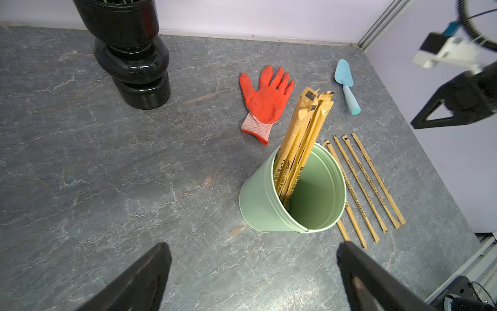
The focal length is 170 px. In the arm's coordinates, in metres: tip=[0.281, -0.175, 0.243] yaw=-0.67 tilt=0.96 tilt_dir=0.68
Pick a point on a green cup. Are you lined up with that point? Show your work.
Green cup: at (257, 204)
Going straight down, the gripper lands at: (209, 247)
Gap right in the picture ≈ 0.049 m
Gap up in the picture ≈ 0.049 m
Picture right, in the arm's axes = (cos(yaw), sin(yaw)) = (cos(-0.67), sin(-0.67)) = (0.784, -0.621)
Picture up, in the arm's axes = (-sin(yaw), cos(yaw)) = (0.621, 0.784)
Move = gap right × picture right + gap up × picture up = 0.049 × (0.784, -0.621) + 0.049 × (0.621, 0.784) = (0.069, 0.008) m
Target = tip + move = (0.281, -0.175) + (0.069, 0.008) = (0.350, -0.167) m
Distance to move = √(0.069² + 0.008²) = 0.069 m
Lined up (within 0.02 m)? 0.069 ≥ 0.02, so no
